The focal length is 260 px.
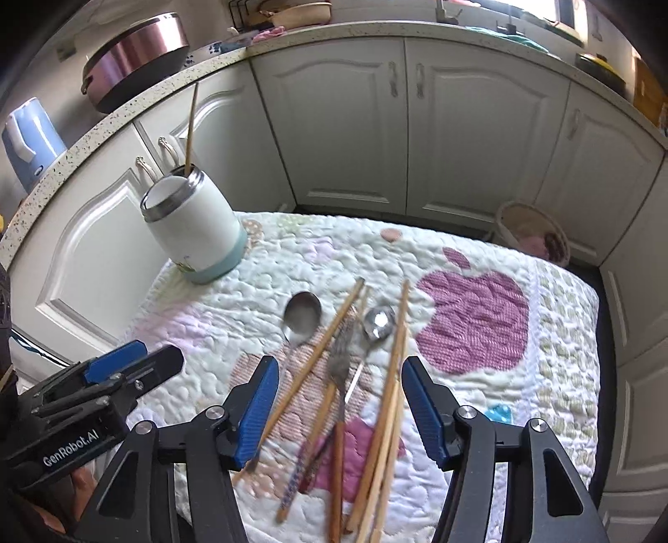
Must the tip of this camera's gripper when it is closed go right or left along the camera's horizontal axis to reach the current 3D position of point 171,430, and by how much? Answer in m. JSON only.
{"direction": "left", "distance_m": 0.053}

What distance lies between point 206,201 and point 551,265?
0.419 meters

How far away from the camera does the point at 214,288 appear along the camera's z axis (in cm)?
29.6

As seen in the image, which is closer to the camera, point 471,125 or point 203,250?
point 203,250

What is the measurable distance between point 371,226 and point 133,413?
1.237 ft

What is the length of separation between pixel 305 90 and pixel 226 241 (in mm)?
629

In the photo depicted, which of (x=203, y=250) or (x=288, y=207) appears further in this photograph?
(x=288, y=207)

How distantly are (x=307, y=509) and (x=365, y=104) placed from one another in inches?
33.65

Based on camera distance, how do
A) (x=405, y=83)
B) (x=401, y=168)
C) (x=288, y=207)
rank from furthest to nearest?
(x=288, y=207), (x=401, y=168), (x=405, y=83)

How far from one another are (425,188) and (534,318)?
0.705 m

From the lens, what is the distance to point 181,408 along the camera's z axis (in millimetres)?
219

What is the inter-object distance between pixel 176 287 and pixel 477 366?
374 mm

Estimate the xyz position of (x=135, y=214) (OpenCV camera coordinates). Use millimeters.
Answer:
(-412, -170, 391)

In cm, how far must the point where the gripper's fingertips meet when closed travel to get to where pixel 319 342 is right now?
10.7

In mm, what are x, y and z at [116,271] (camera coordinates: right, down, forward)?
(-441, -51, 376)

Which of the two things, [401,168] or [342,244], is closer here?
[342,244]

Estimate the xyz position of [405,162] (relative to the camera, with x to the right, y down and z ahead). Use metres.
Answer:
(0.224, -0.432, 0.731)

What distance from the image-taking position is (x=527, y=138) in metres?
0.472

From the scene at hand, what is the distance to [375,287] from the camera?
262 mm

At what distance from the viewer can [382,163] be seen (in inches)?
30.06

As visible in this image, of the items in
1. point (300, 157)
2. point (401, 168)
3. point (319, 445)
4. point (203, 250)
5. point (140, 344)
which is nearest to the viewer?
point (140, 344)

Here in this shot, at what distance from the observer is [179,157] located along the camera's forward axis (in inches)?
17.67

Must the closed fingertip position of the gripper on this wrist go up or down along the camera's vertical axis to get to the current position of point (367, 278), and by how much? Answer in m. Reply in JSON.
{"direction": "up", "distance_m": 0.055}

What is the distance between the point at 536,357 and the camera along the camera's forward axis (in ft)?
0.631

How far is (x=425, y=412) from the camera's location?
0.299 ft

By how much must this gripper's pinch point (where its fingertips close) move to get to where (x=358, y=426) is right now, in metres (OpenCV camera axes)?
(0.017, 0.072, 0.066)

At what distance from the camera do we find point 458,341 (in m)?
0.217
